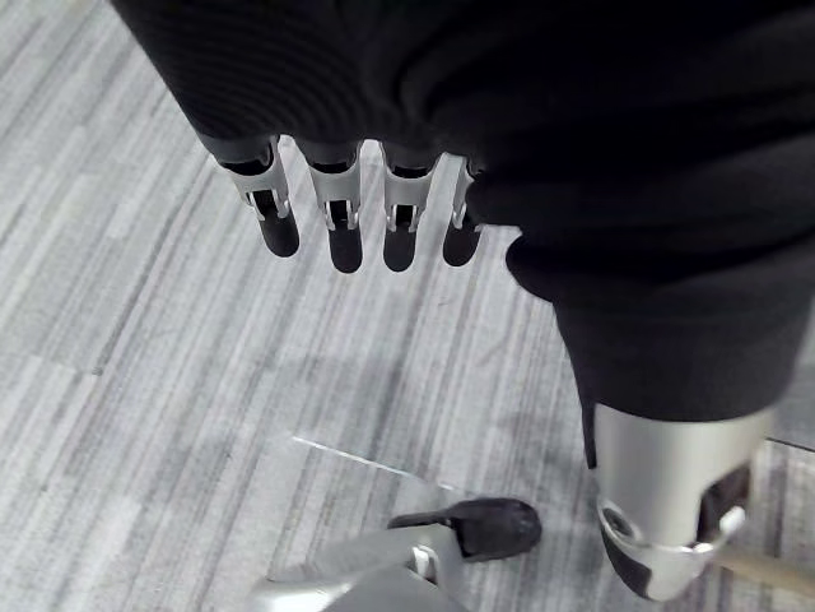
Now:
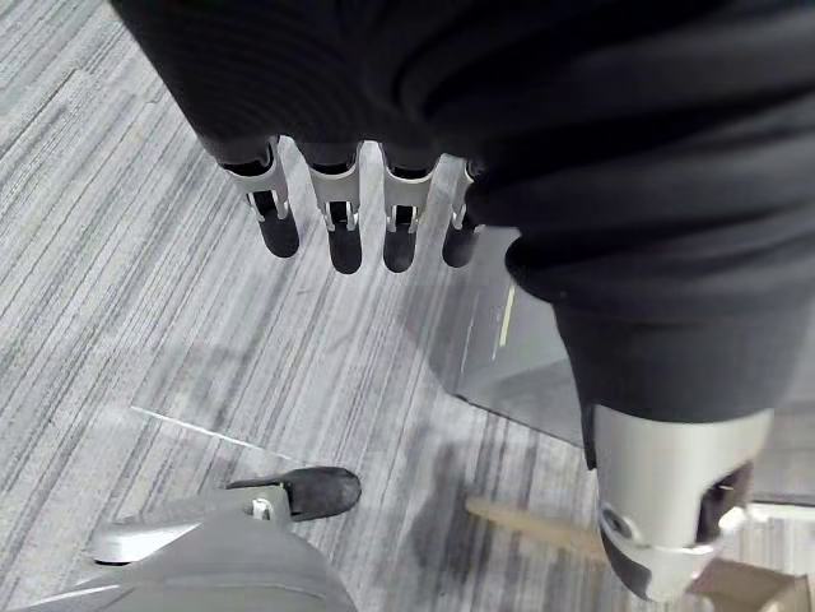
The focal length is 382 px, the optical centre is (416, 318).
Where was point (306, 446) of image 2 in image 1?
[468, 475]
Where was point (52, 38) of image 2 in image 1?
hidden
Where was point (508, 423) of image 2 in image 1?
hidden
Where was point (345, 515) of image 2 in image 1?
[525, 556]
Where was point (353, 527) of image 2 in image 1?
[537, 570]
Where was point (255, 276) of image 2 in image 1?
[393, 294]
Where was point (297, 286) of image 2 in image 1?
[437, 297]
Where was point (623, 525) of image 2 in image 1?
on the gripper
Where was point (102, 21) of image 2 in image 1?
hidden
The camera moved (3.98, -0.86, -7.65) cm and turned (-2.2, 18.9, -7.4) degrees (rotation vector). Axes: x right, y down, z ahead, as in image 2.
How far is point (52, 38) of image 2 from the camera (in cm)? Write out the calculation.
In image 1: hidden, so can't triangulate
Depth ≈ 61.9 cm
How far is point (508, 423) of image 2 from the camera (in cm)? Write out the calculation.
In image 1: hidden, so can't triangulate
Depth ≈ 67.8 cm
